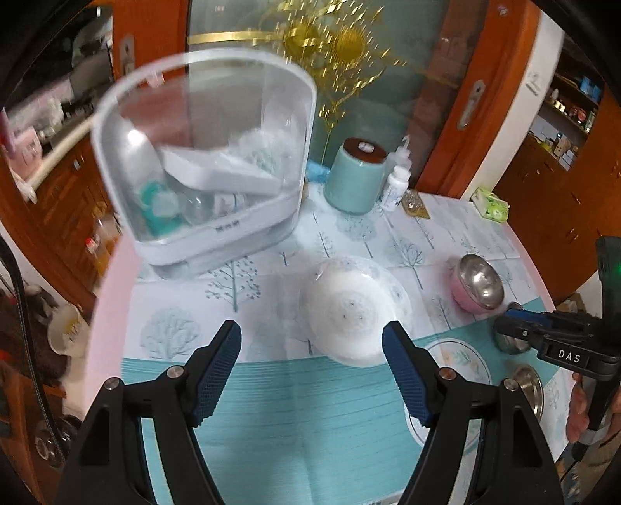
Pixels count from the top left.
### Pixel (x=260, y=76) and pixel (x=416, y=314): distance (centimeters)?
roughly 42.4 cm

### Of the two, pixel (x=152, y=343) and pixel (x=260, y=76), which one is farther back?
pixel (x=152, y=343)

### How far is pixel (x=376, y=368) from where the picture was taken (centimeters)?
roughly 31.0 cm

### Given pixel (x=450, y=208) and pixel (x=347, y=242), return the one closer to the camera.
pixel (x=347, y=242)

### What's the camera's distance to pixel (x=416, y=314) (centimeters)?
roughly 37.2 cm

### Along the viewing direction, how far away is pixel (x=363, y=279) (centimeters)?
roughly 39.3 cm

